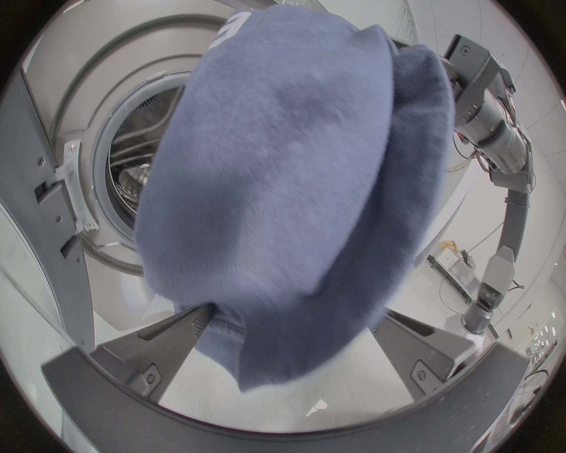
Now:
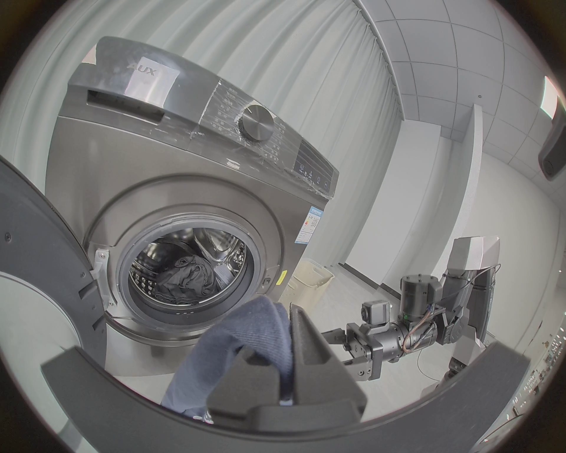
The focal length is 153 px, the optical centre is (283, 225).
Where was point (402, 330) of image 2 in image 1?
moved
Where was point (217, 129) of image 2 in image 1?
out of view
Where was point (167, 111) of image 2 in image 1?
out of view
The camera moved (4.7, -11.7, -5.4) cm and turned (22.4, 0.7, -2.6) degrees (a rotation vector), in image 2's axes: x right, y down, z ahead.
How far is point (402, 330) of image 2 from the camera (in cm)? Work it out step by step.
Same point in image 1: it moved, so can't triangulate
Depth by eye ~ 16.4 cm
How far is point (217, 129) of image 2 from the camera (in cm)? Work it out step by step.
Same point in image 1: out of view, so can't triangulate
Depth by eye ~ 18.2 cm
